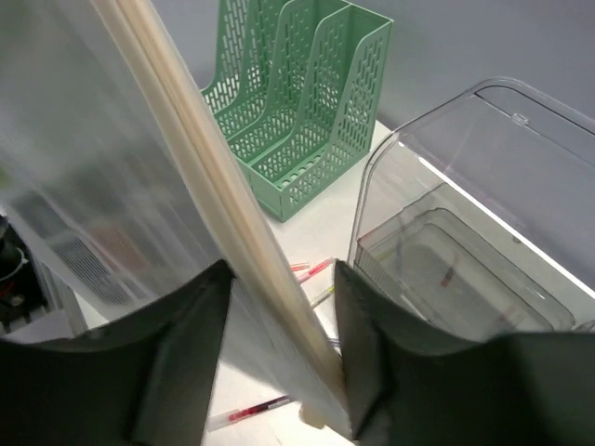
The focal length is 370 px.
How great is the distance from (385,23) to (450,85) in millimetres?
178

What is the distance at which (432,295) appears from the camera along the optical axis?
0.40 m

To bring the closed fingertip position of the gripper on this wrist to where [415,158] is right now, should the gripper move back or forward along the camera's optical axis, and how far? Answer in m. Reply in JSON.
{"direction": "forward", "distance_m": 0.186}

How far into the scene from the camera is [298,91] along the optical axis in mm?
813

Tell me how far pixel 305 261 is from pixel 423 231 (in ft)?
0.96

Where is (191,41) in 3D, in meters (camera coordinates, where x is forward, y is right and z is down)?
(0.867, -0.256, -0.449)

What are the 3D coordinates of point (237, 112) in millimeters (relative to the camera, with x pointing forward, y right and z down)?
(857, -142, -273)

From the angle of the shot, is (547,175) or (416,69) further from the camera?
(416,69)

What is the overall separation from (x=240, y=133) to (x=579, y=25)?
23.28 inches

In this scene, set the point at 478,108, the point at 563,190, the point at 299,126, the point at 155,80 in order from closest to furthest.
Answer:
1. the point at 155,80
2. the point at 563,190
3. the point at 478,108
4. the point at 299,126

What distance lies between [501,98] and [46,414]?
1.395ft

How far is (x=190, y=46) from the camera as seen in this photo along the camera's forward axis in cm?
87.4

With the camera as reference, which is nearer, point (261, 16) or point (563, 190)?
point (563, 190)

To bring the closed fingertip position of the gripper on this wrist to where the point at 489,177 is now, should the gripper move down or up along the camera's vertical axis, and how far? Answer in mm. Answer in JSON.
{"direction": "up", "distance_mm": 68}

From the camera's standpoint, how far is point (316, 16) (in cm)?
66.6

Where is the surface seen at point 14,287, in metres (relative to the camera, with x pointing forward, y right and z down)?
(0.604, -0.476, 0.099)

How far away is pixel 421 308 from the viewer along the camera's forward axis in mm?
417

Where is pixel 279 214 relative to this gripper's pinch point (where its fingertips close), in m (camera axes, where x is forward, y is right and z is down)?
(0.514, -0.027, -0.043)

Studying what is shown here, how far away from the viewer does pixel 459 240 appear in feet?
1.11

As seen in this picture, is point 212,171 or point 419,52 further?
point 419,52

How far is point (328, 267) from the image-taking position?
62.5 cm

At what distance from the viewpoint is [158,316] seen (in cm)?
8.7

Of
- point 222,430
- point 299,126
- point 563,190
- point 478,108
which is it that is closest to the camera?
point 563,190

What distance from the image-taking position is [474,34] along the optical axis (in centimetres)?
56.6

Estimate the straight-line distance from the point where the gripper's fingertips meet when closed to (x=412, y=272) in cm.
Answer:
29.4

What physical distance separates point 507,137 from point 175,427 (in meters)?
0.38

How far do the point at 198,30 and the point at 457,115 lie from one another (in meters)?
0.73
